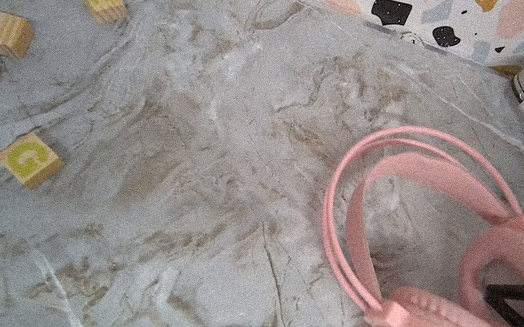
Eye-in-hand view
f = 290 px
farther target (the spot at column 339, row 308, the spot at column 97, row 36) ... The spot at column 97, row 36.
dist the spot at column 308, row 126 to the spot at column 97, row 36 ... 22.5 cm.
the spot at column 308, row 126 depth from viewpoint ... 33.1 cm.
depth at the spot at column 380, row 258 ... 28.6 cm.
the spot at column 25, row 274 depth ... 22.3 cm.
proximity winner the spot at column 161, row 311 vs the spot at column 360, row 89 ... The spot at column 161, row 311.
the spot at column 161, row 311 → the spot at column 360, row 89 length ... 31.7 cm.
